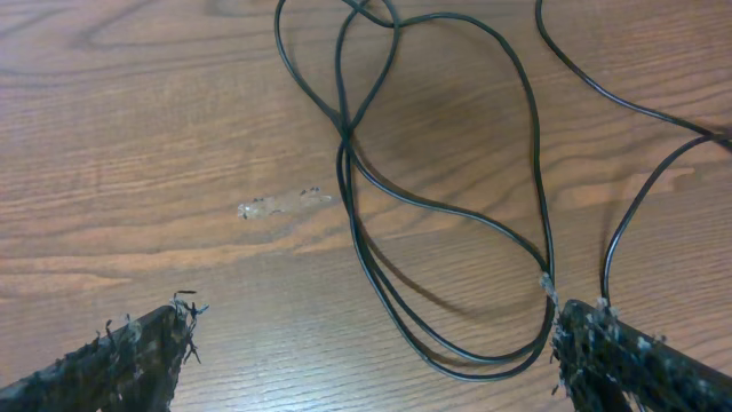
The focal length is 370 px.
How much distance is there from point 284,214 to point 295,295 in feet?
0.23

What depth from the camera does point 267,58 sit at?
0.35 meters

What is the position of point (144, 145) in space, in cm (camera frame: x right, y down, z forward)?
(-20.1, -5.4, 34.1)

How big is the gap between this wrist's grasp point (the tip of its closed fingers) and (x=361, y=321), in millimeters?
212

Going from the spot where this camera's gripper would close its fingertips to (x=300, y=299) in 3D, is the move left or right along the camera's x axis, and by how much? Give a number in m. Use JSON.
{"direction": "left", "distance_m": 0.051}

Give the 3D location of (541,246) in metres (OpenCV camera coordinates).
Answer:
(0.147, 0.035, 0.304)

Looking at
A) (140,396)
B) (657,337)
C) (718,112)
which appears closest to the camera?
(140,396)

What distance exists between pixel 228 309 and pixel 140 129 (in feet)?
0.62

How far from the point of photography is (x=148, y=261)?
1.040 ft

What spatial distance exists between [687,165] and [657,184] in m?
0.03

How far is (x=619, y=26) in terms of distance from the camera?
34.5 cm

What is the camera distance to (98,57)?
0.36 meters

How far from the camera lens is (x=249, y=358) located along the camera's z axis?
0.30 metres

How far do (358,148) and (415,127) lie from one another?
0.179 ft

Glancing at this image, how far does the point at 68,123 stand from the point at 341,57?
0.878 feet

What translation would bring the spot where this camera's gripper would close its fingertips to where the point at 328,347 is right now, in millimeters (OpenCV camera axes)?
(-27, 79, 200)

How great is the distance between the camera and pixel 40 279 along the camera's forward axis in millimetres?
318

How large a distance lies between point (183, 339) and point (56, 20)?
44.6cm

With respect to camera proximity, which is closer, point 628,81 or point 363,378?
point 363,378

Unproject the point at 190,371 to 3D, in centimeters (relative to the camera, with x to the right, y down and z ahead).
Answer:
(-13.8, 13.4, 29.6)

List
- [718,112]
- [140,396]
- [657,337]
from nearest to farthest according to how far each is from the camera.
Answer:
[140,396] → [657,337] → [718,112]

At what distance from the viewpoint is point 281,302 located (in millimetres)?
304

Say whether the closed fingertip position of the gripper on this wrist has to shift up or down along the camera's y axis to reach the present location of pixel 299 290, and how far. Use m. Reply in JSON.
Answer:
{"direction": "down", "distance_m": 0.036}

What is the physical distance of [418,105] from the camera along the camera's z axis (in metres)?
0.34

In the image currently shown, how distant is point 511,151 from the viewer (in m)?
0.32

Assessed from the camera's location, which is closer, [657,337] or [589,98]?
[657,337]
